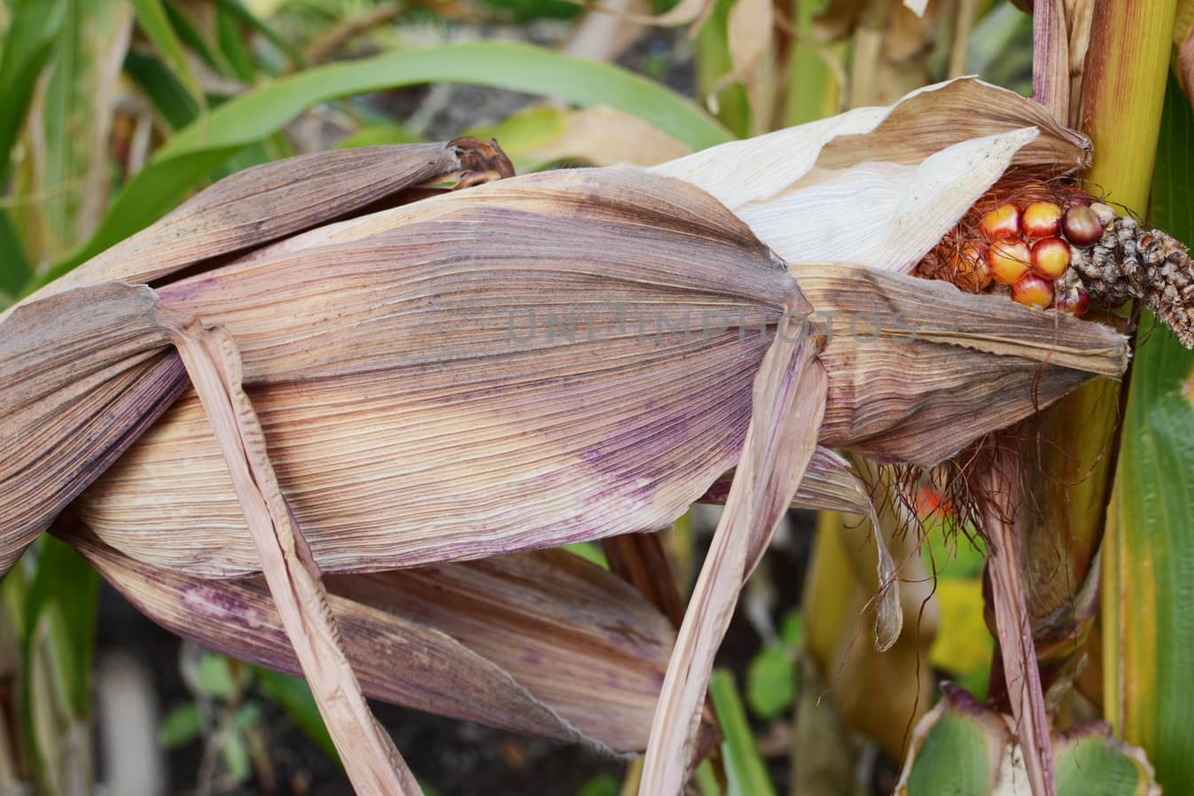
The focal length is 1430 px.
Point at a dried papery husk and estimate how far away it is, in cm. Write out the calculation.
Position in the image: (539, 419)
Opposite edges: (85, 497), (1113, 334)
Size in pixels = sqrt((1113 - 85)^2 + (497 - 334)^2) = 1041 px
Actual size: about 18.0 cm
Distance from the camera = focal length * actual size / size in pixels = 1430 * 18.0 / 1041 = 24.7 cm
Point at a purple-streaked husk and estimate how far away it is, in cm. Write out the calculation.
Position in the image: (450, 637)
Opposite edges: (63, 531), (663, 667)
Size in pixels = sqrt((663 - 63)^2 + (667 - 531)^2) = 615 px
Actual size: about 12.5 cm
Distance from the camera = focal length * actual size / size in pixels = 1430 * 12.5 / 615 = 29.1 cm
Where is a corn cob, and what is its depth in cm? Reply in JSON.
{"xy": [1074, 259], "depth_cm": 25.6}
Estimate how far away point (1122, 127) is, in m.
0.269
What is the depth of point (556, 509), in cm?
24.7
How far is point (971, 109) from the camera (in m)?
0.264
